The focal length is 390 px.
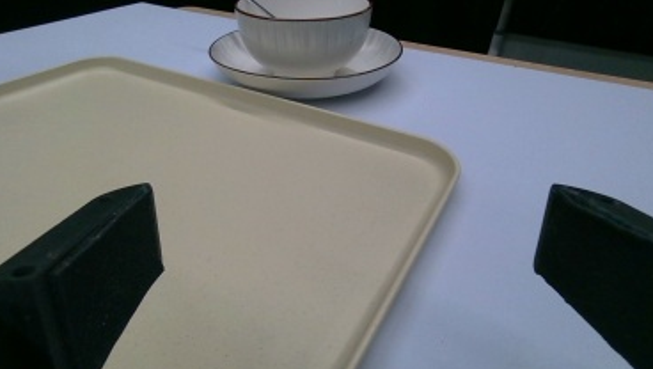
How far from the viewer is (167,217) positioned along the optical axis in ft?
0.674

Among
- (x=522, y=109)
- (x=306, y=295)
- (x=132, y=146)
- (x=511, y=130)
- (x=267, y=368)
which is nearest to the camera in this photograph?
(x=267, y=368)

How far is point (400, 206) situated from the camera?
0.707 feet

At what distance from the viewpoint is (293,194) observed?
0.223 metres

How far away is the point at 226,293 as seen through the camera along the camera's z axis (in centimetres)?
16.8

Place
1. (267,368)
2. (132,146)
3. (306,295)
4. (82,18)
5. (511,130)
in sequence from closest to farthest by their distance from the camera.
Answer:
(267,368) < (306,295) < (132,146) < (511,130) < (82,18)

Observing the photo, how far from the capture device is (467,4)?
5.088 ft

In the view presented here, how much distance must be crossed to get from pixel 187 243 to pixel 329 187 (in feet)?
0.282

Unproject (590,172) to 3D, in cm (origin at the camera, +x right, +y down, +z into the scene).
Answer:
(16.9, -0.7, 25.3)

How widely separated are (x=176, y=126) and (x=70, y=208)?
0.098 metres

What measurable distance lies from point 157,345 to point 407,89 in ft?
0.938

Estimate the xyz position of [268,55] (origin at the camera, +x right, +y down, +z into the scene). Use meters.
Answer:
(-0.046, -0.103, 0.305)

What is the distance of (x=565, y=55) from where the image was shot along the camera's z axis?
1513 mm

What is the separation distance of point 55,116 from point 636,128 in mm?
452

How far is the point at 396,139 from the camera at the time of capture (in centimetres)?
25.7

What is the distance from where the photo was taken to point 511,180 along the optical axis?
0.244m

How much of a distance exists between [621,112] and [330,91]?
24.0 centimetres

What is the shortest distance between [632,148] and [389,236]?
0.684ft

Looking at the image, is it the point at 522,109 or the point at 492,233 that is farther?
the point at 522,109

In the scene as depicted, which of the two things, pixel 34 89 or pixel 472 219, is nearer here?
pixel 472 219

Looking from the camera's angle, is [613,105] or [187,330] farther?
[613,105]

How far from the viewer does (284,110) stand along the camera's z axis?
29.3cm

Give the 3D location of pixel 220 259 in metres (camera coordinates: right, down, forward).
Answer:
(-0.051, 0.036, 0.183)
